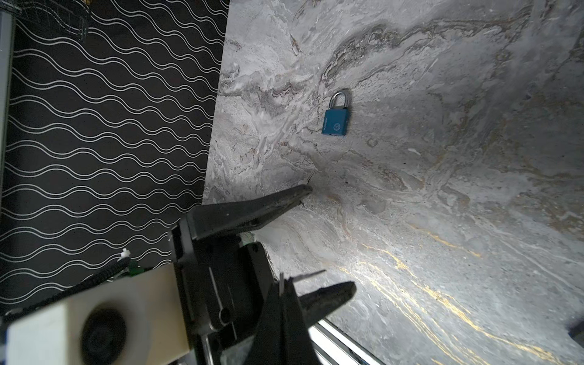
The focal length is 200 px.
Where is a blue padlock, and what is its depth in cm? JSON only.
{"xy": [335, 116], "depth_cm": 29.9}
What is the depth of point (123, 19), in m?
0.47
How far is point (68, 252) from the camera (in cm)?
46.4
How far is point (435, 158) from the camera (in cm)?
22.5
